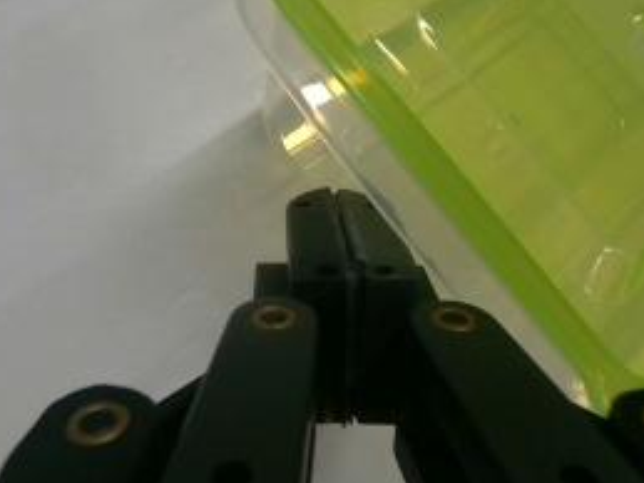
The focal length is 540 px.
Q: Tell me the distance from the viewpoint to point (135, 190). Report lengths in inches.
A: Point (135, 190) sits about 4.7 in away.
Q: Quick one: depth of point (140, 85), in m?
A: It's roughly 0.128 m from the lens.
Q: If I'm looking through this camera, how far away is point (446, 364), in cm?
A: 6.8 cm from the camera.
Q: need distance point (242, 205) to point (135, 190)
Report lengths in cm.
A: roughly 2.4 cm
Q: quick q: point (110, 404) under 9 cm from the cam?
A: Yes
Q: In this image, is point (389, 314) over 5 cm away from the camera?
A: Yes
